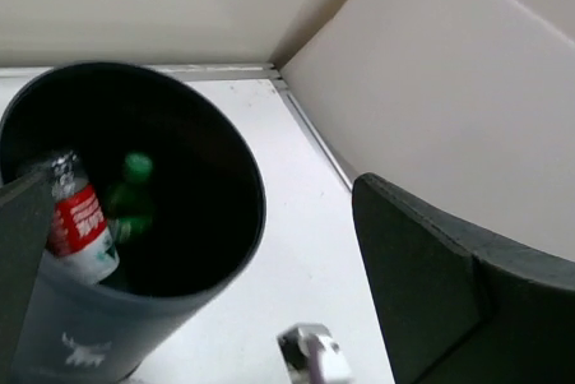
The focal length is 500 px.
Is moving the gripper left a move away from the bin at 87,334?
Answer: no
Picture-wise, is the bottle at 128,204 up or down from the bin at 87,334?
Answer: up
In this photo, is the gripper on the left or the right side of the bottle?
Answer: right
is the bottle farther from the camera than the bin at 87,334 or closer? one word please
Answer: farther
